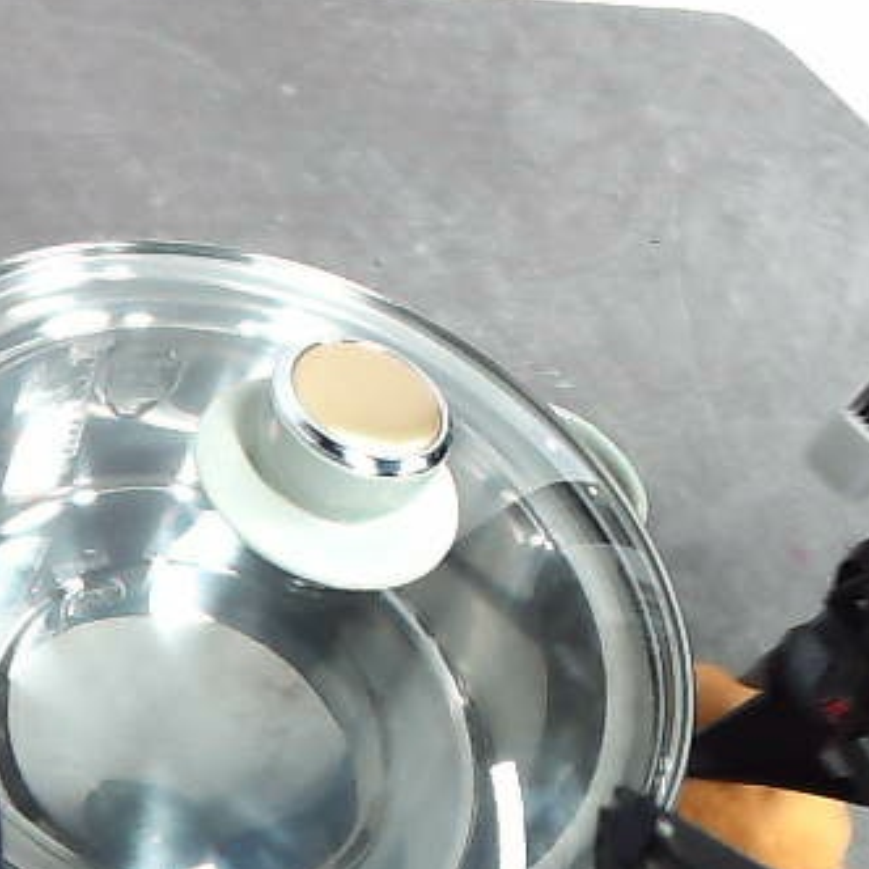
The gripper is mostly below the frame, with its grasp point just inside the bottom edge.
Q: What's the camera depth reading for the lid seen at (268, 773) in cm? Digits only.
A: 40.6
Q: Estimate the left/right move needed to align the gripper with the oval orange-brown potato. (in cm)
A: 17.4 to the right
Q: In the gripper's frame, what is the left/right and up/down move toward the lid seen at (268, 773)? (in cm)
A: 1.2 to the left, 12.8 down
